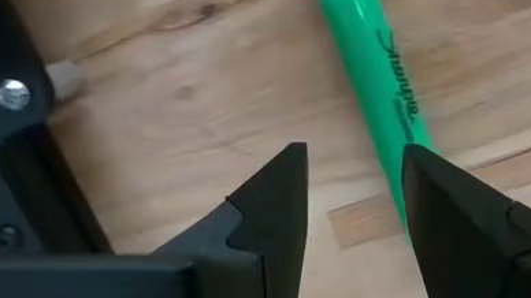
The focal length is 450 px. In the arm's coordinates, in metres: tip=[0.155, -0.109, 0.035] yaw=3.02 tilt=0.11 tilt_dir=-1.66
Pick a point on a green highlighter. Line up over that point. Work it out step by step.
Green highlighter: at (357, 58)
Where the gripper would land: (351, 117)
Gap right in the picture ≈ 0.001 m
Gap up in the picture ≈ 0.022 m
Picture right, in the arm's axes = (cos(yaw), sin(yaw)) = (cos(3.02), sin(3.02)) = (-0.993, 0.121)
Picture up, in the arm's axes = (-sin(yaw), cos(yaw)) = (-0.121, -0.993)
Move = gap right × picture right + gap up × picture up = 0.001 × (-0.993, 0.121) + 0.022 × (-0.121, -0.993) = (-0.004, -0.022) m
New position = tip + move = (0.155, -0.109) + (-0.004, -0.022) = (0.151, -0.131) m
Length of the move = √((-0.004)² + (-0.022)²) = 0.022 m
Already lined up (within 0.02 m)? 0.022 ≥ 0.02, so no
